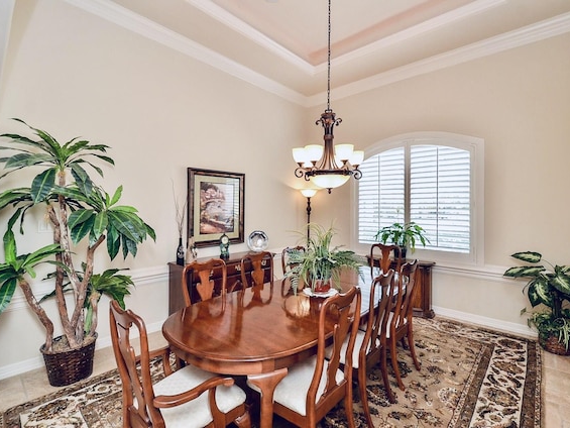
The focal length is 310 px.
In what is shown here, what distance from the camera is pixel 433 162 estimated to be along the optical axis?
4175 mm

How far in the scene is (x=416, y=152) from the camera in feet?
14.2

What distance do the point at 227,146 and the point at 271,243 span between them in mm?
1684

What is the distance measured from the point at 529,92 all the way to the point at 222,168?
386 centimetres

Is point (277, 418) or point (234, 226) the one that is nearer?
point (277, 418)

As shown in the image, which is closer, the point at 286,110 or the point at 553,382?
the point at 553,382

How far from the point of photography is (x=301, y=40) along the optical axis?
163 inches

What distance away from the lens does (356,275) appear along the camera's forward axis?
133 inches

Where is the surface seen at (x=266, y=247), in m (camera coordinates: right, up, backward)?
(-0.28, -0.53, -4.84)

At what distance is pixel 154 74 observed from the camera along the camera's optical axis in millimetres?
3634

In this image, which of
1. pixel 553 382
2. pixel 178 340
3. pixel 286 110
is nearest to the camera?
pixel 178 340

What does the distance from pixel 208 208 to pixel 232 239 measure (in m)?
0.61

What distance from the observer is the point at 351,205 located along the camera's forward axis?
5.04 m

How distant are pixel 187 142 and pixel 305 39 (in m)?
2.07

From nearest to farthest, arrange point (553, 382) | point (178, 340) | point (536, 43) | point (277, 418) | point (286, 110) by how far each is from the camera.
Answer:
point (178, 340)
point (277, 418)
point (553, 382)
point (536, 43)
point (286, 110)

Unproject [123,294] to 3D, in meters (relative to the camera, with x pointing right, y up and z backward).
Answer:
(-1.41, -0.70, -2.75)

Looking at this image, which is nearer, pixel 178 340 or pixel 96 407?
pixel 178 340

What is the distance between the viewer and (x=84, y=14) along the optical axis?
3.09 meters

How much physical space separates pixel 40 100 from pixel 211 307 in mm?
2467

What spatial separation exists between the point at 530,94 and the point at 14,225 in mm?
5431

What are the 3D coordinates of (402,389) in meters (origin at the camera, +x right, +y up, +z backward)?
(0.93, -1.40, -2.44)

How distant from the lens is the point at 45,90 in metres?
2.90

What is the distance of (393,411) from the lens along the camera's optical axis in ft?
7.23
